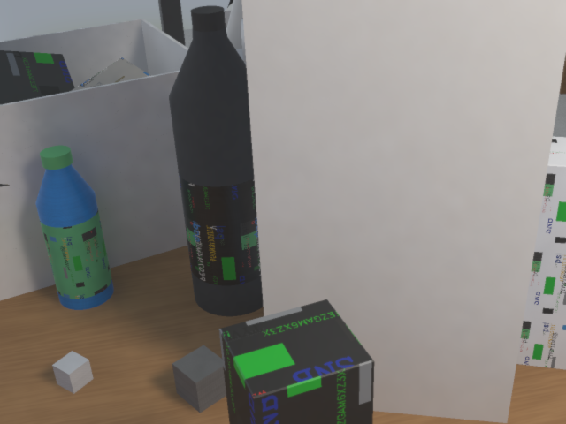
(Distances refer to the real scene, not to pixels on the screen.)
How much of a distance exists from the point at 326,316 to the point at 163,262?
0.450 metres

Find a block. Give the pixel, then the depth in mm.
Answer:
(200, 378), 609 mm

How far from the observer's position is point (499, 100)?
18.12 inches

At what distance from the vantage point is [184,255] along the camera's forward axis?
0.849 meters

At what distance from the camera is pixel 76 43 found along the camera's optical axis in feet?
3.133

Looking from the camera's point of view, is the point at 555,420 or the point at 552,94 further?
the point at 555,420

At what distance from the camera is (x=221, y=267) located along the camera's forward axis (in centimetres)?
71.0

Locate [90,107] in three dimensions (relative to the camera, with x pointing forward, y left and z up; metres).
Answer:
(0.739, 0.203, 0.111)

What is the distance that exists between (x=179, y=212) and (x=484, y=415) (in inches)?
16.68

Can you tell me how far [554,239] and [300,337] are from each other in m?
0.288

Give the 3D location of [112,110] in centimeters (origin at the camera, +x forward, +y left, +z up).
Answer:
(75.2, 18.3, 10.9)

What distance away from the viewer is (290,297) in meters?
0.569

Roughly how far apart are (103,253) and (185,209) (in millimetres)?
118

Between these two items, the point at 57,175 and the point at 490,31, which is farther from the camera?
the point at 57,175

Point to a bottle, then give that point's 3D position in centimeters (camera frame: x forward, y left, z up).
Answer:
(72, 232), at (71.6, 21.5, -2.1)

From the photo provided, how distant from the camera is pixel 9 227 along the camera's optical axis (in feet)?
2.469

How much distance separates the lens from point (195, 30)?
62.7cm

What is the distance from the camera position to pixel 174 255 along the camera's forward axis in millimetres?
850

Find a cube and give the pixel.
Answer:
(72, 372)

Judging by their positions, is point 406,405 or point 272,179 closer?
point 272,179
